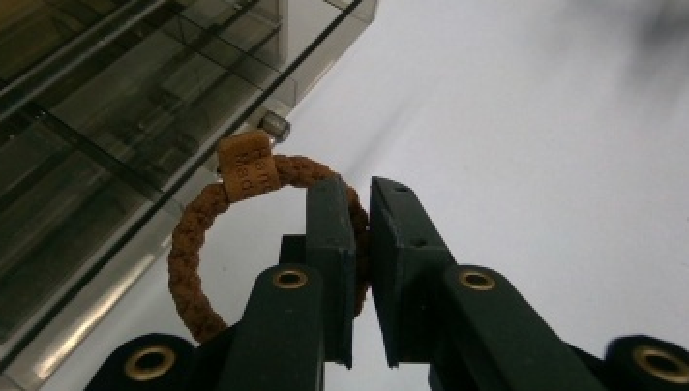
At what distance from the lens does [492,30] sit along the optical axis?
1.142 ft

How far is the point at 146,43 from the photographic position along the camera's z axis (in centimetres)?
17.7

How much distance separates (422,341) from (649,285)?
24.5cm

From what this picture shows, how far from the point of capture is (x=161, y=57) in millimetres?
191

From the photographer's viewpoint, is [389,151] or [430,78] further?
[430,78]

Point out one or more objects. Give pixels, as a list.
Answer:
- bracelet (200, 244)
- smoky clear plastic organiser box (101, 99)

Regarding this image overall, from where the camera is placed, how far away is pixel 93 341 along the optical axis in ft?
0.655

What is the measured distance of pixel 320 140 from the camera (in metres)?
0.274

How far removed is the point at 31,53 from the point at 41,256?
14.1 centimetres

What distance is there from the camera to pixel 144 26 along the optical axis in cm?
17.1

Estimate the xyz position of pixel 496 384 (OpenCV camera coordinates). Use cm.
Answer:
(1.9, 2.3, 5.4)

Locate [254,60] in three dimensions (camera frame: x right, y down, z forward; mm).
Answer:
(-56, -84, 257)

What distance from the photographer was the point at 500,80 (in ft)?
1.058

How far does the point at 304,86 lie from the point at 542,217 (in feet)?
0.578

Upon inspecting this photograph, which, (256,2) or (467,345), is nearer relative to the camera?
(467,345)

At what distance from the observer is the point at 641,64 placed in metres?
0.353

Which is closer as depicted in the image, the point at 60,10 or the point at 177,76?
the point at 177,76

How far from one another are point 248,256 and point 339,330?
162mm
